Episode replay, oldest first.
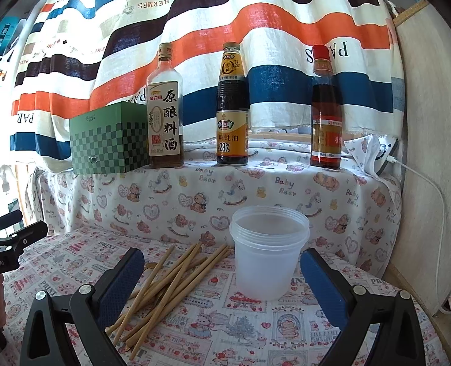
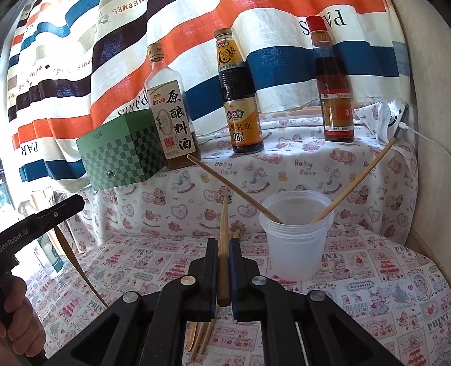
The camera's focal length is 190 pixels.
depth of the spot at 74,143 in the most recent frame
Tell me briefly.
Roughly 394 mm from the viewpoint.
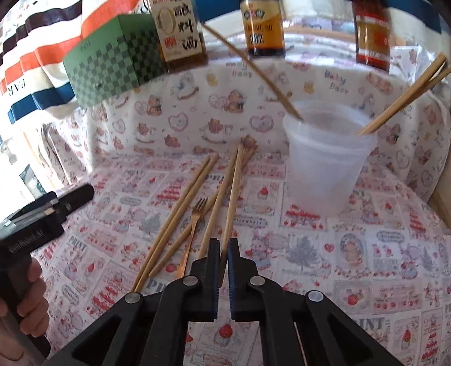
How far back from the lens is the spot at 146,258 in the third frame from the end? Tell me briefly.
Estimated at 291 mm.
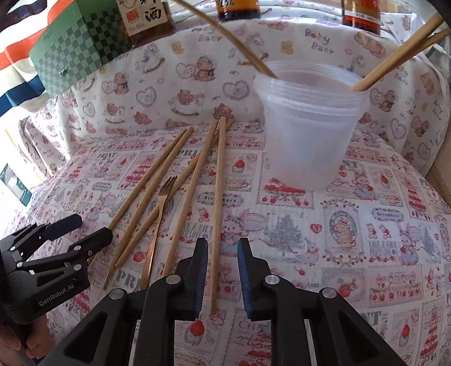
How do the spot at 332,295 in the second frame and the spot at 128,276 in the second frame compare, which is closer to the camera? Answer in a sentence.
The spot at 332,295 in the second frame is closer.
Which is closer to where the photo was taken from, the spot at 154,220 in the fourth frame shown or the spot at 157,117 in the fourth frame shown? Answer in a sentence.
The spot at 154,220 in the fourth frame shown is the nearer one.
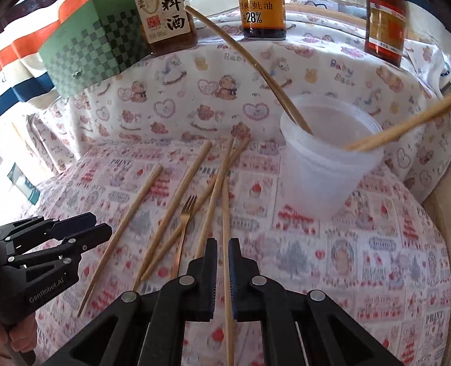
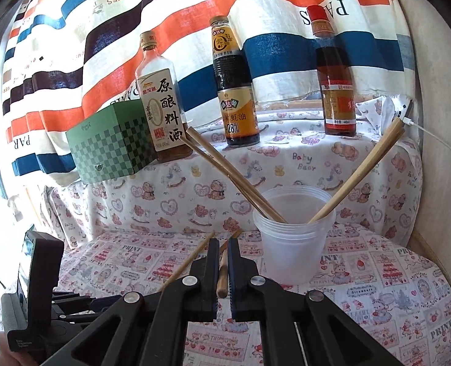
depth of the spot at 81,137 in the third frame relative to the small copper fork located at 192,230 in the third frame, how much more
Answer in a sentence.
The spot at 81,137 in the third frame is 169 mm farther back.
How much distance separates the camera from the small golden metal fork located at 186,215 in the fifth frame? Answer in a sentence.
It's roughly 204 mm from the lens.
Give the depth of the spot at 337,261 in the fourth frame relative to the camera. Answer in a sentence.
That's 120 mm.
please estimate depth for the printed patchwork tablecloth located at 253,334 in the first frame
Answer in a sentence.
It's about 151 mm away.
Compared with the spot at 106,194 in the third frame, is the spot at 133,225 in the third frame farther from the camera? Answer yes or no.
No.
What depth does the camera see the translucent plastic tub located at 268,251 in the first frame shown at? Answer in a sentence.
The depth is 178 mm.
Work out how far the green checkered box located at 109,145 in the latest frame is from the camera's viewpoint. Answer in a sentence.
That's 284 mm.
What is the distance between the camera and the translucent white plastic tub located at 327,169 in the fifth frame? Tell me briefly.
Approximately 124 mm.
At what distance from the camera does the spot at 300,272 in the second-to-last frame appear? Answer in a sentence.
Its depth is about 153 mm.
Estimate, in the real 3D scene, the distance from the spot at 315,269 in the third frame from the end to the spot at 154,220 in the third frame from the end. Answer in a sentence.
That's roughly 151 mm.
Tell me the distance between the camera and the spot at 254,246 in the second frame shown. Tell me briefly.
About 318 mm from the camera.
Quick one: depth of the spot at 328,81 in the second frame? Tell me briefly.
265 mm or so.
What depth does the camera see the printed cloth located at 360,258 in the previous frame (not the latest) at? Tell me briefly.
Depth: 148 mm.
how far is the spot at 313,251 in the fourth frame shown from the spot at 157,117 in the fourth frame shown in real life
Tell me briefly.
roughly 274 mm
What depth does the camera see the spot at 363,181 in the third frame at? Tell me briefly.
217 mm or so.
